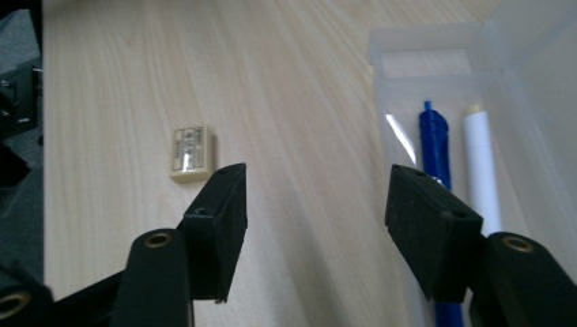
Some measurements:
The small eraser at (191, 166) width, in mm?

approximately 22 millimeters

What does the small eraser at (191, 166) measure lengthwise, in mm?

approximately 33 millimeters

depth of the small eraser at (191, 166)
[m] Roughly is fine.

approximately 0.17 meters

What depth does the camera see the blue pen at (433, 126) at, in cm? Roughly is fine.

approximately 17 centimeters

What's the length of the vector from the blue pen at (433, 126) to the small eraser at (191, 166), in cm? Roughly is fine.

approximately 14 centimeters

